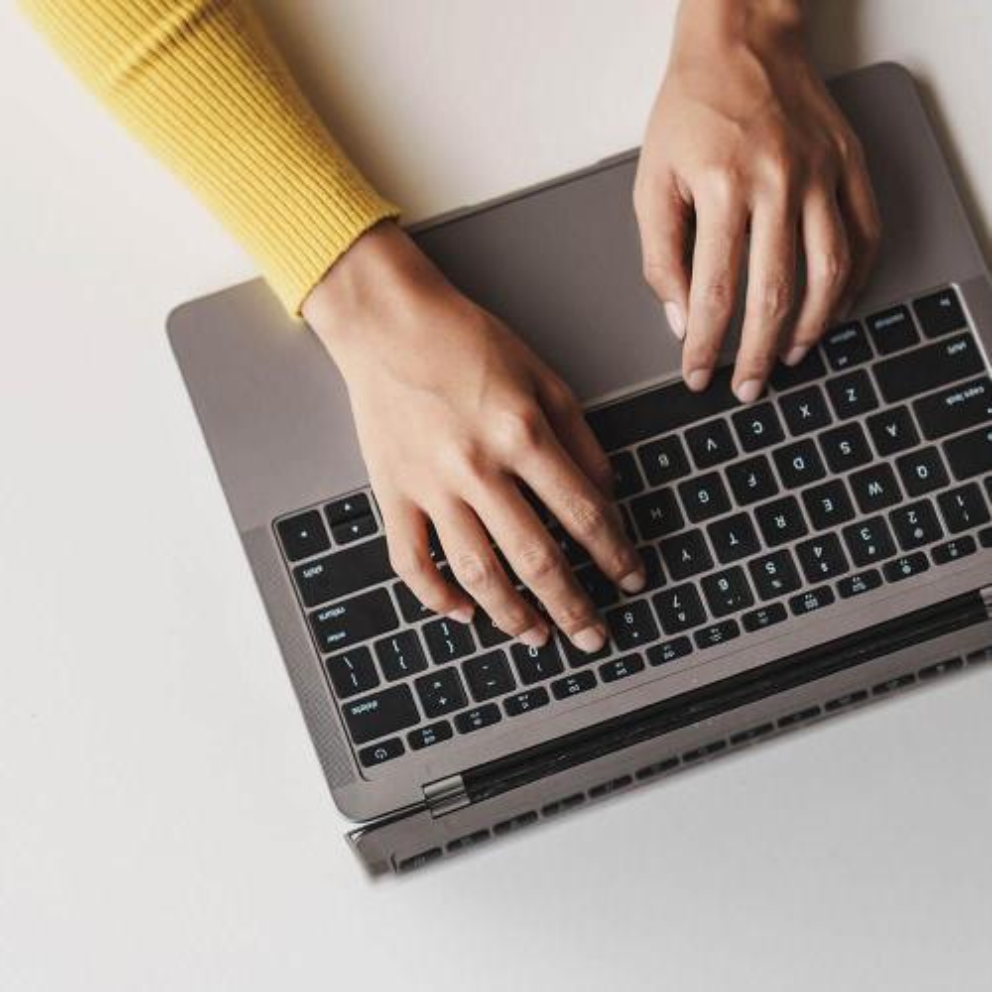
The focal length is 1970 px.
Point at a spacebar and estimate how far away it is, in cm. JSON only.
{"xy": [659, 411], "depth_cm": 77.8}
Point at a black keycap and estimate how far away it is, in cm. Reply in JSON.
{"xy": [927, 368], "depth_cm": 78.0}
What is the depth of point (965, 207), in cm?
80.7
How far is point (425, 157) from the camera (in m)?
0.81
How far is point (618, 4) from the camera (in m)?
0.81
